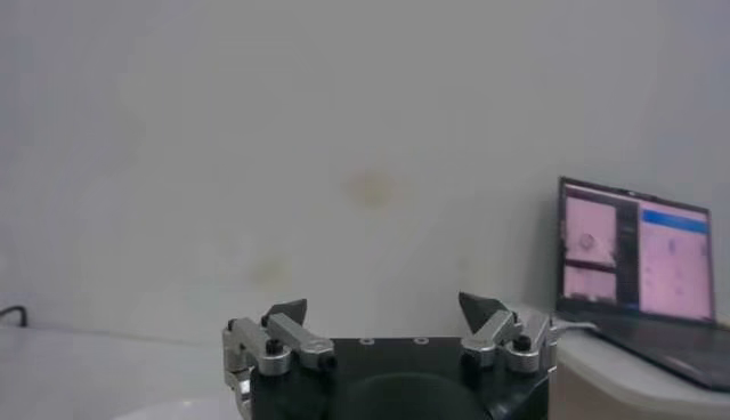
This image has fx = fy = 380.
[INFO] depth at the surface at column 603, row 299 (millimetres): 690
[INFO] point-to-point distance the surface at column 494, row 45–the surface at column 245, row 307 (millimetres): 675
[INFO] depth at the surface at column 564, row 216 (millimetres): 708
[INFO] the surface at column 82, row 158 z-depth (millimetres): 609
